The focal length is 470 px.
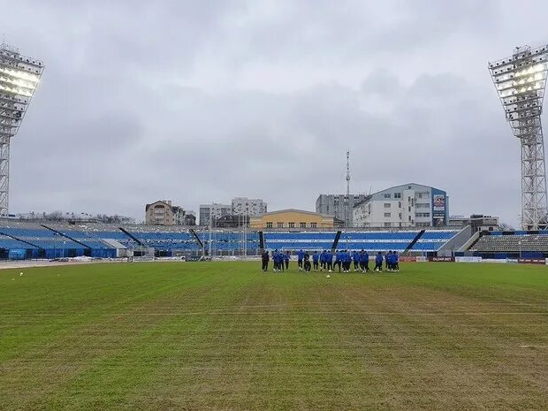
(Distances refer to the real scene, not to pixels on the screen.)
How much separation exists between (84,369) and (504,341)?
7.56m

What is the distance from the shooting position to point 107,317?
484 inches

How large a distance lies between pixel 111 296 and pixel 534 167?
68.3 metres

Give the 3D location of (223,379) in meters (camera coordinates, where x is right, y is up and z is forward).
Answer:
(-0.71, -2.45, 6.63)

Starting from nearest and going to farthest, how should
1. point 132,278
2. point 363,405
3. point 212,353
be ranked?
point 363,405
point 212,353
point 132,278

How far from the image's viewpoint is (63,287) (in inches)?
859

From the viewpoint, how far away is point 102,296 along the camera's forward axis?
1776 centimetres

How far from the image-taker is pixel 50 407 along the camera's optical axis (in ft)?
18.3

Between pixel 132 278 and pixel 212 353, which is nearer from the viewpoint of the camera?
pixel 212 353

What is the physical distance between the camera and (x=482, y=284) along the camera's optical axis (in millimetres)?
23321

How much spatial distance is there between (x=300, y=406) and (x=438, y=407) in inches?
63.9

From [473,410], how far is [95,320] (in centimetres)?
937

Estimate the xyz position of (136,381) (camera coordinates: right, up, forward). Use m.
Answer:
(-1.89, -2.42, 6.53)

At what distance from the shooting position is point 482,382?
6.39m

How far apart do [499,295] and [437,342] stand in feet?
33.1

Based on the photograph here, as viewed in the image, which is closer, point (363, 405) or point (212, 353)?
point (363, 405)

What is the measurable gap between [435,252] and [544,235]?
53.3 ft

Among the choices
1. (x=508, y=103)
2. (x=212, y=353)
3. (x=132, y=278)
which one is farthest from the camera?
(x=508, y=103)

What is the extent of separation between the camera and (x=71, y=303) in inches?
609

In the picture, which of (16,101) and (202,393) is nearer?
(202,393)

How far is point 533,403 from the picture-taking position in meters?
5.56

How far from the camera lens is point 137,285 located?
22590 mm

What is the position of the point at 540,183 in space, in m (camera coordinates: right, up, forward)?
(39.66, 3.27, 68.72)
